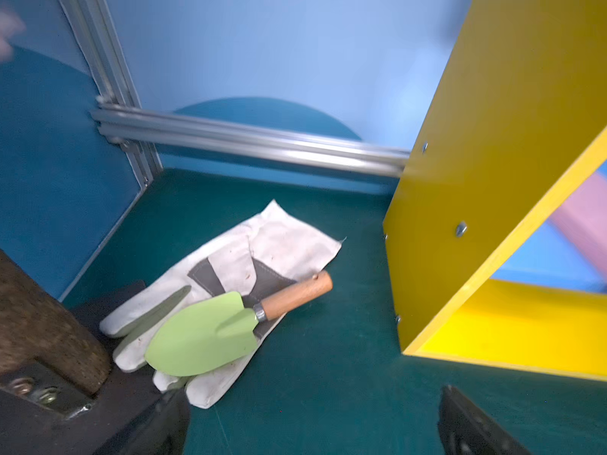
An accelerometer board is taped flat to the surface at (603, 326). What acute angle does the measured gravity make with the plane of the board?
88°
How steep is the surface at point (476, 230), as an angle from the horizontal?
90°
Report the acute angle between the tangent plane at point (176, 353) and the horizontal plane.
2°
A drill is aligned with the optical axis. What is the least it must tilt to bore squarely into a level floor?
46°
